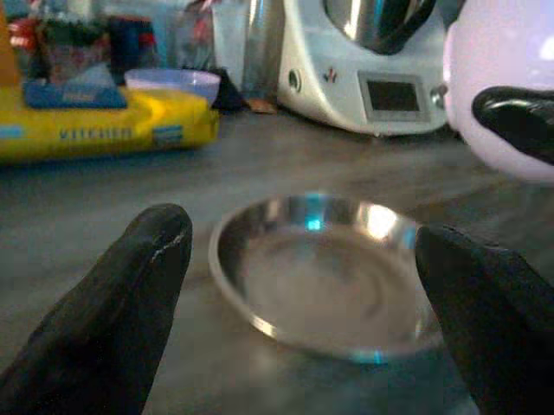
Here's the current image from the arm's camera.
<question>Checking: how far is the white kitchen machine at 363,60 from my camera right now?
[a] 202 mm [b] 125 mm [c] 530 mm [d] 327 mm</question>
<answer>c</answer>
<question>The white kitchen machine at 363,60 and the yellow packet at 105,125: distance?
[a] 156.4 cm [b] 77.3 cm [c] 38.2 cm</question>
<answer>c</answer>
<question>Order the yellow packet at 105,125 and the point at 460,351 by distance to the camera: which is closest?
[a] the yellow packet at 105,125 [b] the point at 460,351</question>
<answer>b</answer>
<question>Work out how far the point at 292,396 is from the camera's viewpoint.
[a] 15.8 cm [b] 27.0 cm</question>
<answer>a</answer>
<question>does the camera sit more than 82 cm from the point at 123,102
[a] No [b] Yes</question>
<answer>a</answer>
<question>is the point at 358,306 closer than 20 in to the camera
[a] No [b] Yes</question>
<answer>b</answer>
